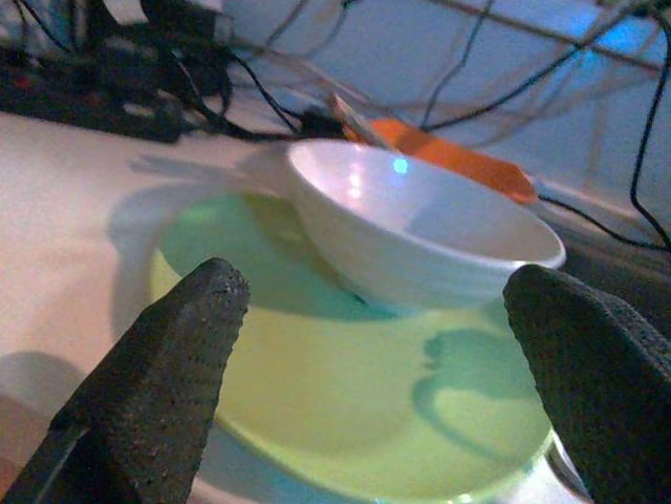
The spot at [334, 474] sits 151 millimetres from the camera.
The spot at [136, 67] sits 363 millimetres from the camera.
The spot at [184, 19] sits 517 millimetres from the camera.
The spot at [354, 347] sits 216 millimetres from the camera.
